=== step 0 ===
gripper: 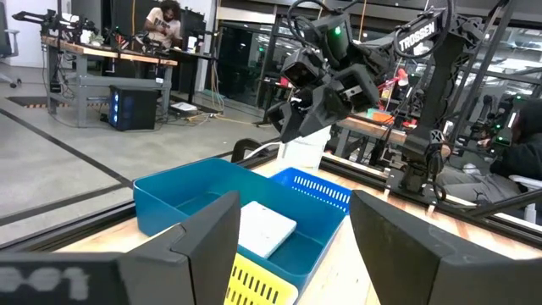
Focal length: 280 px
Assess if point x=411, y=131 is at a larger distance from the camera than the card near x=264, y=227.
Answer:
Yes.
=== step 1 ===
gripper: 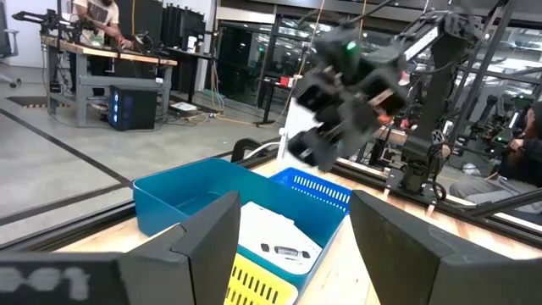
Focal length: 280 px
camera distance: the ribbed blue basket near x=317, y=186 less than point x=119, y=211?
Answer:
No.
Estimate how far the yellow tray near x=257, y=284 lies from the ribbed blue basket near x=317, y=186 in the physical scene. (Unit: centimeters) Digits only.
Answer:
32
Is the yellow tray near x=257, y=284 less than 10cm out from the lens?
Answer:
No.
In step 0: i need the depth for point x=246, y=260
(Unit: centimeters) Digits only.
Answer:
27
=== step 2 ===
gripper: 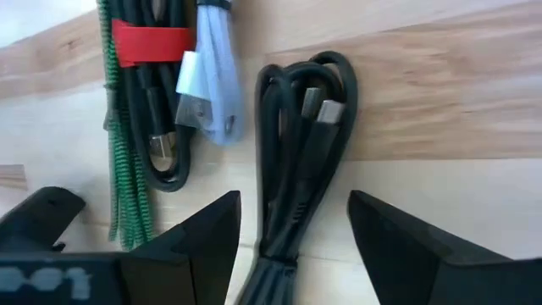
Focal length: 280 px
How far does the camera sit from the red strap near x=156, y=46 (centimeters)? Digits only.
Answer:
11
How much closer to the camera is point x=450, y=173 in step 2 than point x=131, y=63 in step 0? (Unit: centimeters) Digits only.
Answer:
316
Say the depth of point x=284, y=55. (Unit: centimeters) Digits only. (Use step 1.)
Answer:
426
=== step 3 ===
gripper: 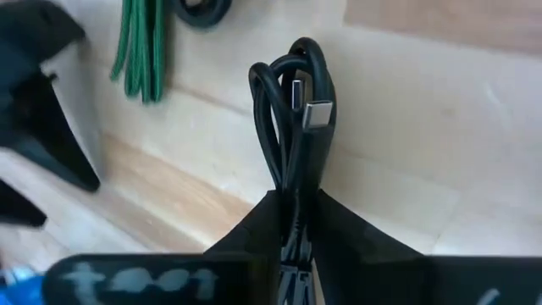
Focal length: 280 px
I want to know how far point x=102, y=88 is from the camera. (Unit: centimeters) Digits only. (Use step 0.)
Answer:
298
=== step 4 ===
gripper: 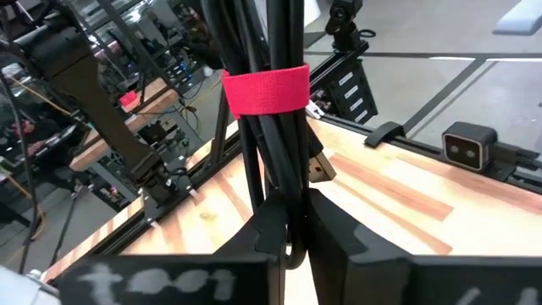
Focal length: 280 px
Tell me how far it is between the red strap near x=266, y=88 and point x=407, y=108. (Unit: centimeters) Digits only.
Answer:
205
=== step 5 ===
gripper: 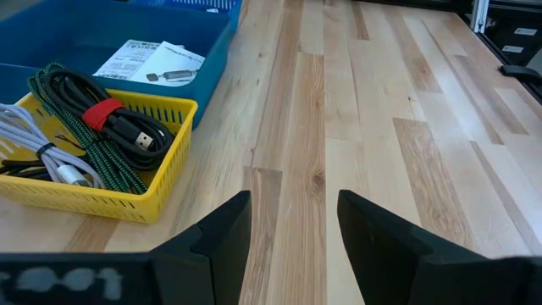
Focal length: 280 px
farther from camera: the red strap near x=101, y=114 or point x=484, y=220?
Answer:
point x=484, y=220
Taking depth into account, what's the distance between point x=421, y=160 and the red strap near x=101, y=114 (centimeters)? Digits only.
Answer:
32
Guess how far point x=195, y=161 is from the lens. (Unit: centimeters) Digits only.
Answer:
28
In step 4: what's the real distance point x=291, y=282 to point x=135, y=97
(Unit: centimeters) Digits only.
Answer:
207
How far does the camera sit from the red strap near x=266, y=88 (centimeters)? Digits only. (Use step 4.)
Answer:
8
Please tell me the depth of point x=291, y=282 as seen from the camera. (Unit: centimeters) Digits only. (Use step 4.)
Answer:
34
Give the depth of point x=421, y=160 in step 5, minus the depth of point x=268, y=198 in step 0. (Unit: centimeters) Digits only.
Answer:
-17
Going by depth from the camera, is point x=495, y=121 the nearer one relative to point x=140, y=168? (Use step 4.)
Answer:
No.
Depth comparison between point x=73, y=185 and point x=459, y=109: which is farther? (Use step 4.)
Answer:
point x=73, y=185
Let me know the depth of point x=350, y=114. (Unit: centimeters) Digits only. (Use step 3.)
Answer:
10
